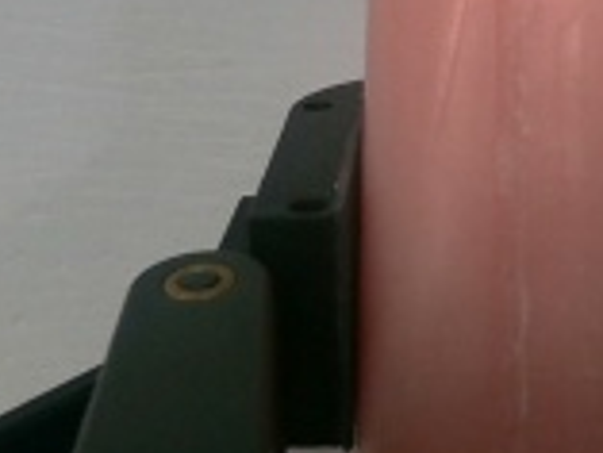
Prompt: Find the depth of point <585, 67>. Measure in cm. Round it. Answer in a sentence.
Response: The depth at point <585, 67> is 6 cm.

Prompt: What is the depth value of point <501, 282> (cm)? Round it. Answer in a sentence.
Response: Point <501, 282> is at a depth of 6 cm.

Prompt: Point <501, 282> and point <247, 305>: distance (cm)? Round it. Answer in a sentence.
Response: The segment joining point <501, 282> and point <247, 305> has a length of 2 cm.

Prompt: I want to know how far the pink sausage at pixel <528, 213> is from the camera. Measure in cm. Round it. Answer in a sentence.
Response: From the viewpoint of this photo, the pink sausage at pixel <528, 213> is 6 cm away.

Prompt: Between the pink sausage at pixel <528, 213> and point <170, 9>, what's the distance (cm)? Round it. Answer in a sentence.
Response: Measured in 3D, the distance from the pink sausage at pixel <528, 213> to point <170, 9> is 8 cm.

